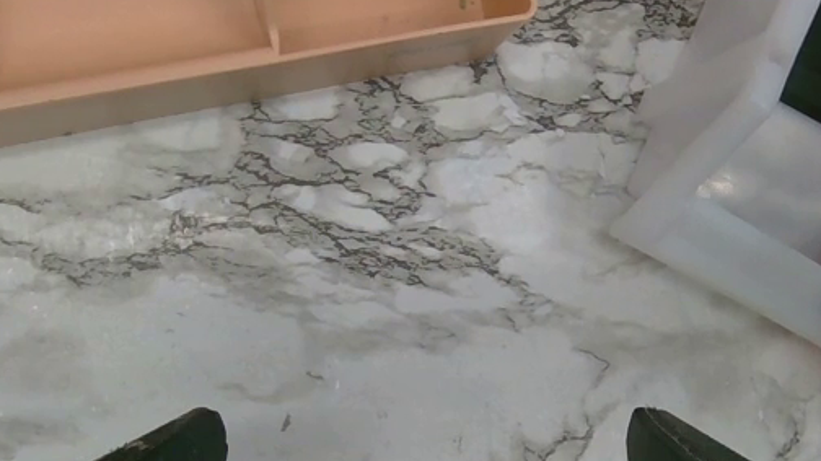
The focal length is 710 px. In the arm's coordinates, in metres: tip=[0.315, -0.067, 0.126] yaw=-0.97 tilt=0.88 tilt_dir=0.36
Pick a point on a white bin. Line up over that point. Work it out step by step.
White bin: pixel (784, 209)
Spot straight below the gripper: (354, 378)
Offset right in the image ≈ 0.186 m
Offset up in the image ≈ 0.069 m
Image right, in the arm's axes = (cos(yaw), sin(yaw)) = (cos(-0.97), sin(-0.97)) = (0.565, -0.825)
Image up, in the arm's axes = (-sin(yaw), cos(yaw)) = (0.825, 0.565)
Move = offset right × image right + offset up × image up = 0.186 × (0.565, -0.825) + 0.069 × (0.825, 0.565) = (0.162, -0.114) m
Goal = tip + move = (0.315, -0.067) + (0.162, -0.114) = (0.477, -0.181) m
Length of the move = √(0.162² + (-0.114)²) = 0.198 m
Lined up before the move (within 0.02 m)? 0.198 ≥ 0.02, so no
